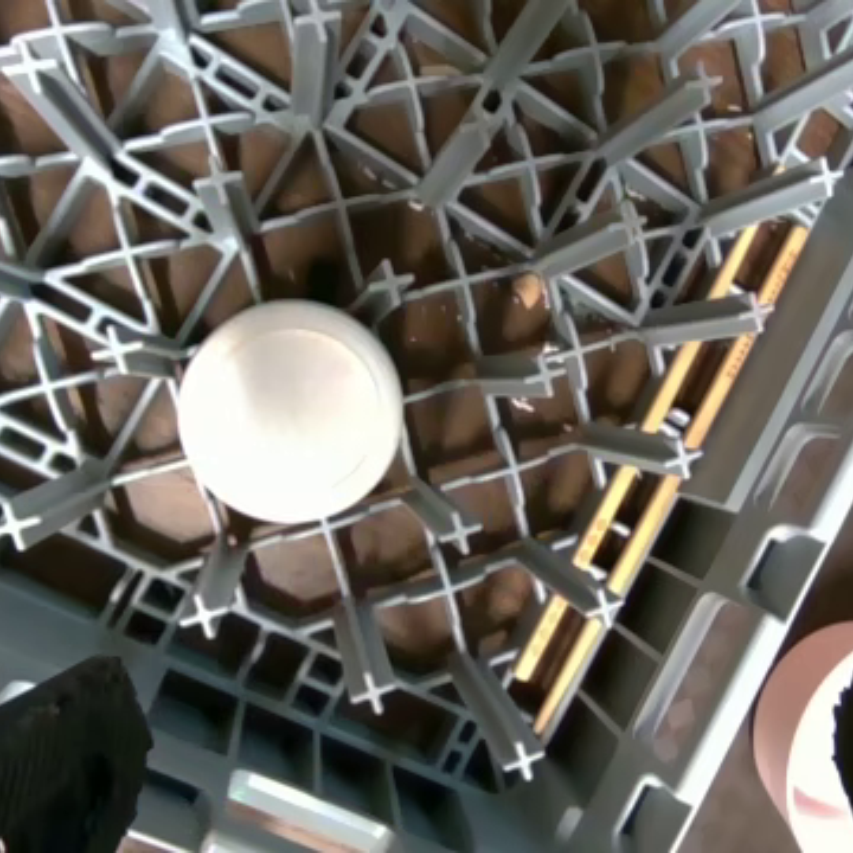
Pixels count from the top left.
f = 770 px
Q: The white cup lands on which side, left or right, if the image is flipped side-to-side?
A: right
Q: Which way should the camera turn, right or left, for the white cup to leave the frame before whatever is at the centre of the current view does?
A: right
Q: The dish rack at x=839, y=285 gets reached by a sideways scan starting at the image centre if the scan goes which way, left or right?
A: right
